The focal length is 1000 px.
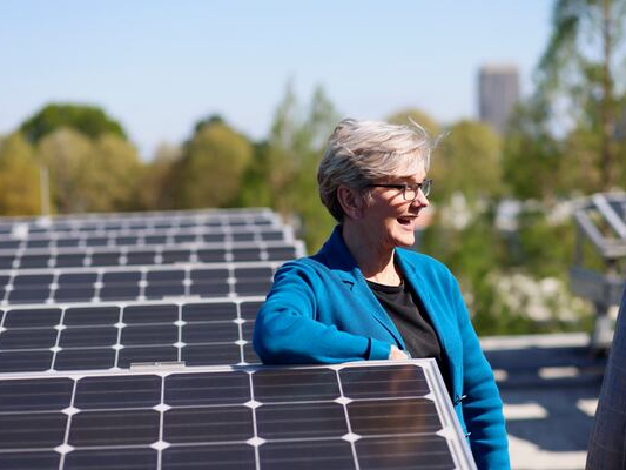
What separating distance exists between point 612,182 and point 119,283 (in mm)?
34384

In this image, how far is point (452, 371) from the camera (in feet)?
13.2

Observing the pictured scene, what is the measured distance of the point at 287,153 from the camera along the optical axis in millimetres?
55775

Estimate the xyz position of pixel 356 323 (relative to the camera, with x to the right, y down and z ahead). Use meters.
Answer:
(0.17, 0.34, 3.87)

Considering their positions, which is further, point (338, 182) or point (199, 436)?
point (338, 182)

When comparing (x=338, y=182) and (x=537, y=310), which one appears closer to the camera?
(x=338, y=182)

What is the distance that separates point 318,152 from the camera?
182 feet

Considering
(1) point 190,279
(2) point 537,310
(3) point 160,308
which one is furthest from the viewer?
(2) point 537,310

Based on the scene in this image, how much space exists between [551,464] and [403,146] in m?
9.20

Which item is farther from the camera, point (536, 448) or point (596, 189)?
point (596, 189)

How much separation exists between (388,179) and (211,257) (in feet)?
26.0

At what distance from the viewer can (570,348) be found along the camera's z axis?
17737 millimetres

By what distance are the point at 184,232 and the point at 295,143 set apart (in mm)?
37593

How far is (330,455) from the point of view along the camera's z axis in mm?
3255

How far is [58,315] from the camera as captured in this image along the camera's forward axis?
20.5ft

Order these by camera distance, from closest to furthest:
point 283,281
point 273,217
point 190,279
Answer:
point 283,281, point 190,279, point 273,217

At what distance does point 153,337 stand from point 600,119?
1424 inches

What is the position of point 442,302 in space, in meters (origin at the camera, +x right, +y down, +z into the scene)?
(0.54, 0.28, 4.15)

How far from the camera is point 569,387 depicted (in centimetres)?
1581

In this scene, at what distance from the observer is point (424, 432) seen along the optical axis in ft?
11.2

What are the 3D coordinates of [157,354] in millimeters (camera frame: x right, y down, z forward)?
(-945, 727, 6111)

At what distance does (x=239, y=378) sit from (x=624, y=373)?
4.60 ft

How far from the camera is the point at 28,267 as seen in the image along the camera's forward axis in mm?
11506
